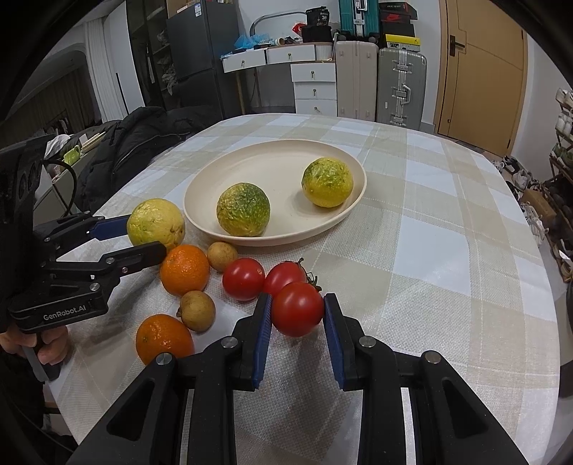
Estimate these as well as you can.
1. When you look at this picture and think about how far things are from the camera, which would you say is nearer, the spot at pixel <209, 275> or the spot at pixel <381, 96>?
The spot at pixel <209, 275>, by the look of it.
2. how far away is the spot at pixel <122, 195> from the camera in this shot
Maybe 27 cm.
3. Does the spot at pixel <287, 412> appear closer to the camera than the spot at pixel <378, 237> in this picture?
Yes.
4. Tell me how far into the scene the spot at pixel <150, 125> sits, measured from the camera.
I'd estimate 50 cm.
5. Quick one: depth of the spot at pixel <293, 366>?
Around 11 cm.
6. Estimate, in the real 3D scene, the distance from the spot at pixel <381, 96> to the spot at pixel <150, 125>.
It comes to 129 cm.
